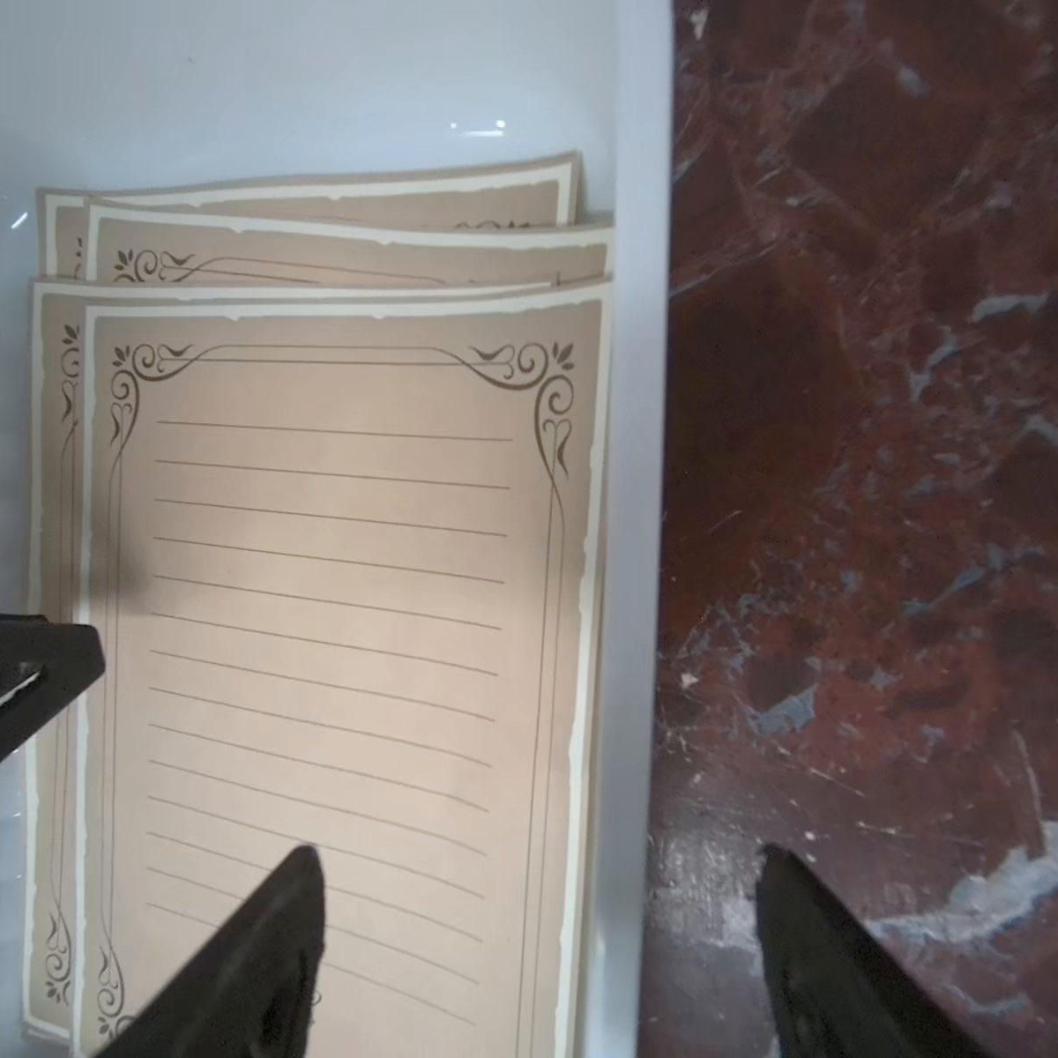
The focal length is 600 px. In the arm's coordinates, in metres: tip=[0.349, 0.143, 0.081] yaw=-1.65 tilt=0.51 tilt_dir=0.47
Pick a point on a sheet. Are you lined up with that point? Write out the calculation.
Sheet: at (346, 475)
Where the gripper would land: (607, 734)
Gap right in the image ≈ -0.078 m
Gap up in the image ≈ 0.063 m
Image right, in the arm's axes = (cos(yaw), sin(yaw)) = (cos(-1.65), sin(-1.65)) = (-0.079, -0.997)
Image up, in the arm's axes = (-sin(yaw), cos(yaw)) = (0.997, -0.079)
Move = gap right × image right + gap up × image up = -0.078 × (-0.079, -0.997) + 0.063 × (0.997, -0.079) = (0.069, 0.073) m
New position = tip + move = (0.349, 0.143) + (0.069, 0.073) = (0.418, 0.216) m
Distance to move = √(0.069² + 0.073²) = 0.100 m
Lined up (within 0.02 m)? 0.100 ≥ 0.02, so no
